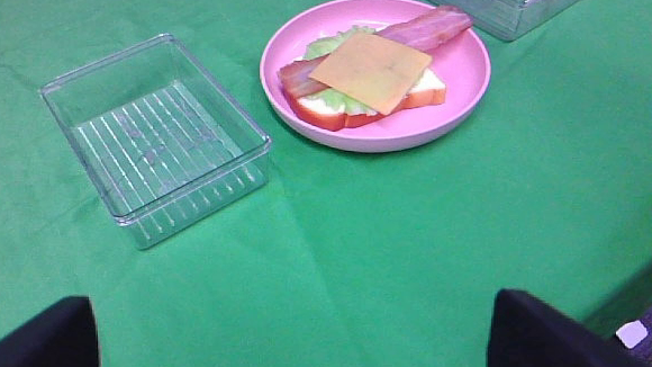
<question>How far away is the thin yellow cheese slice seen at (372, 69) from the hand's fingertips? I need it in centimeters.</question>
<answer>The thin yellow cheese slice seen at (372, 69) is located 42.2 cm from the end effector's fingertips.</answer>
